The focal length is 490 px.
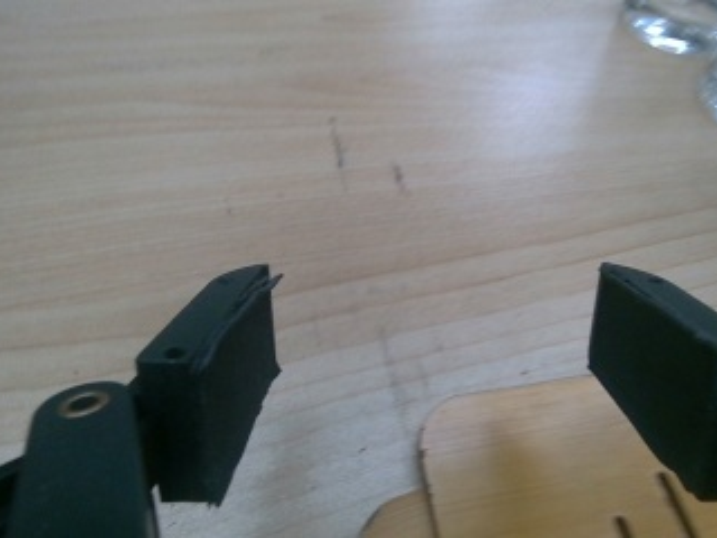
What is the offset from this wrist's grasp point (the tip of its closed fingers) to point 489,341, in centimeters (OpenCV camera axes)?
(2.5, 1.5, 3.4)

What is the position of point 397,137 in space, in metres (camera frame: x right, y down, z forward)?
(0.016, -0.054, 0.199)

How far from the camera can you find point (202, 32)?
23.9 centimetres

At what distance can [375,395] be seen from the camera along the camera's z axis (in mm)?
137

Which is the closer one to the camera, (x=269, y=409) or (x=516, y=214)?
(x=269, y=409)

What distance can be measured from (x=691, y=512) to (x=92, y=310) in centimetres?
17.1

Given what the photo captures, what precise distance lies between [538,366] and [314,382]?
6.6 cm

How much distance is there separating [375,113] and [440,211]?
0.060m

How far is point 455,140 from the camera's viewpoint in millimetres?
199

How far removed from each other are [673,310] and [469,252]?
0.095 metres

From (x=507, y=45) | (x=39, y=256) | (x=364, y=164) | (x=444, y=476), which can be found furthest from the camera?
(x=507, y=45)

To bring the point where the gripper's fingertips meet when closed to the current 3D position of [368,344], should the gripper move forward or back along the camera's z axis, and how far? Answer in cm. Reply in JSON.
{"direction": "forward", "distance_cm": 3.3}

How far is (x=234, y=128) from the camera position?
0.200m

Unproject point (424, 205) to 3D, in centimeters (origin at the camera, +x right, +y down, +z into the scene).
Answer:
(2.5, -2.4, 17.8)

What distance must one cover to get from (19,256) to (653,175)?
0.765ft

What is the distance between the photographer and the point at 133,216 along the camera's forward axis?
0.173 meters

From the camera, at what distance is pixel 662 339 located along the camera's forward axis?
0.243 ft

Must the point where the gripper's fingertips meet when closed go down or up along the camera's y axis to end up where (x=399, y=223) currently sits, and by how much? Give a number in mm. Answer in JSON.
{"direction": "up", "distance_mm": 24}

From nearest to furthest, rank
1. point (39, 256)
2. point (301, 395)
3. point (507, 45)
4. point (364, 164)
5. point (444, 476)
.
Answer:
point (444, 476) → point (301, 395) → point (39, 256) → point (364, 164) → point (507, 45)

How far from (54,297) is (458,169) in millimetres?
145

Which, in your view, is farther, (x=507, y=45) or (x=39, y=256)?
(x=507, y=45)

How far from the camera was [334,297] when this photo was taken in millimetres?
155

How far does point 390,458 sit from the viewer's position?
127mm

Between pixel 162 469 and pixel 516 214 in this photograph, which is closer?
pixel 162 469

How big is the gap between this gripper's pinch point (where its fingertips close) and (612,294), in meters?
0.041

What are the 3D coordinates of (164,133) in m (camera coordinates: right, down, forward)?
(-0.077, -0.054, 0.197)

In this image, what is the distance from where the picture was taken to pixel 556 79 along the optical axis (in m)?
0.226
